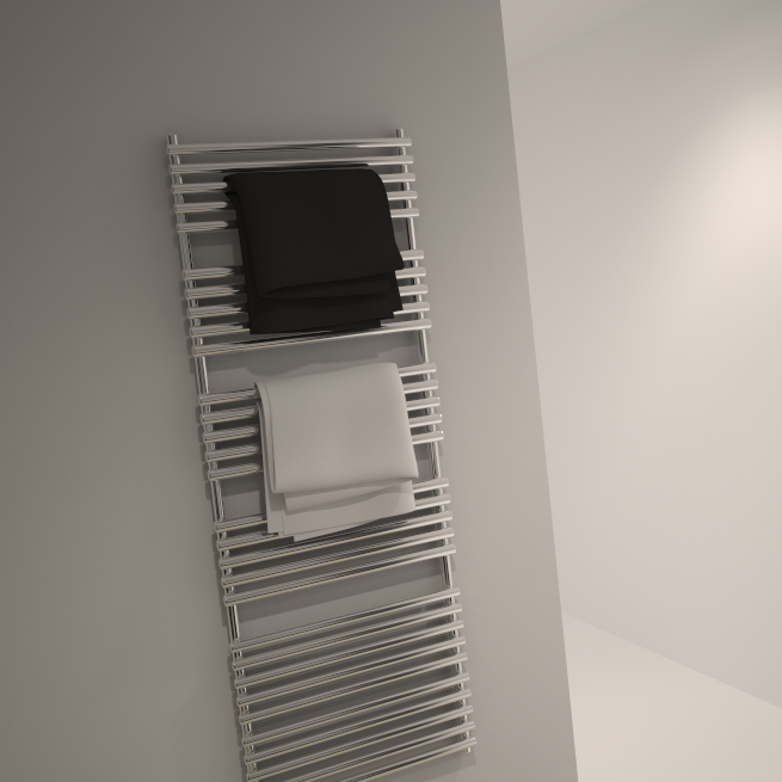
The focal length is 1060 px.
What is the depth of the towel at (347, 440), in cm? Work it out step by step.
Endpoints: (323, 371), (347, 529)
Real size: about 30.4 cm
Size in pixels = sqrt((347 - 323)^2 + (529 - 371)^2) = 160 px
Distance from the camera = focal length * real size / size in pixels = 1060 * 30.4 / 160 = 201.4 cm
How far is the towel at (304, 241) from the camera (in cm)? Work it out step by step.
Endpoints: (240, 250), (399, 250)
Real size: about 29.9 cm
Size in pixels = 399 - 240 = 159 px
Distance from the camera = focal length * real size / size in pixels = 1060 * 29.9 / 159 = 199.3 cm
